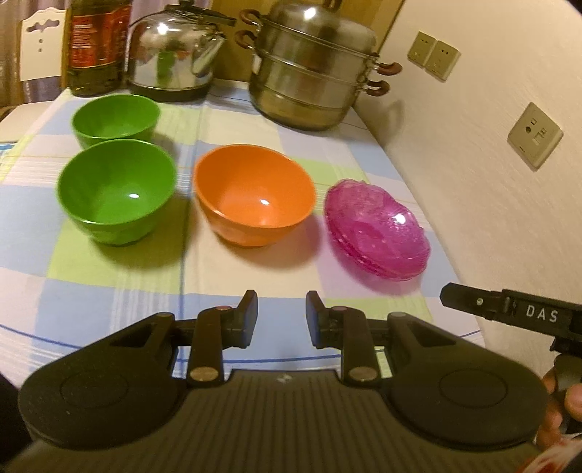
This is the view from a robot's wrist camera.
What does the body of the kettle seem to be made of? Shiny metal
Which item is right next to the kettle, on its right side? The steamer pot
From this vantage point, how far off is the shiny kettle at 171,55? (Unit: centimetres) Tell me briefly. 45.7 cm, roughly.
If you stretched a string from the orange bowl at 255,197 straight to the steel steamer pot at 313,69, how long would it be? (Unit: centimetres) Tell me briefly. Around 30.7 cm, point to point.
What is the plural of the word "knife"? Knives
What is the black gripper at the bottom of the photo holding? Nothing
